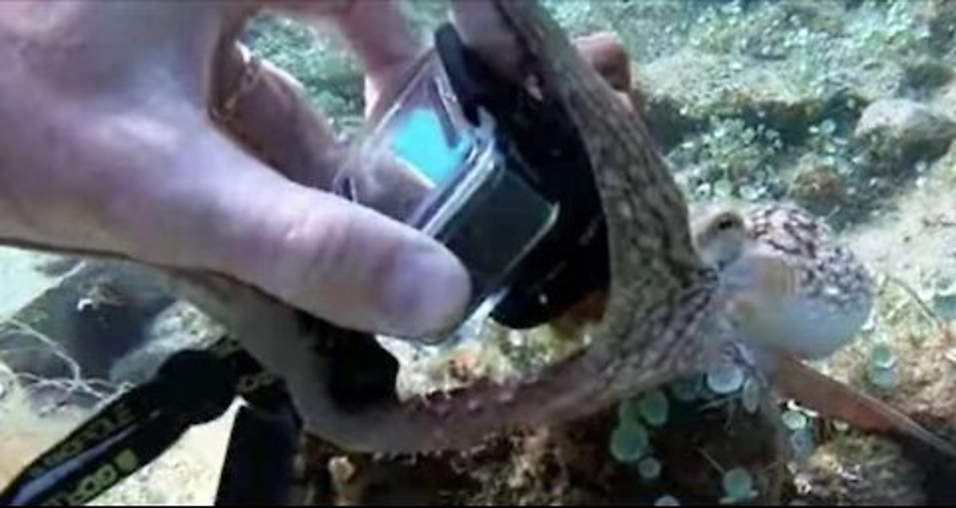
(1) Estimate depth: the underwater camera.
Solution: ~58.3 cm
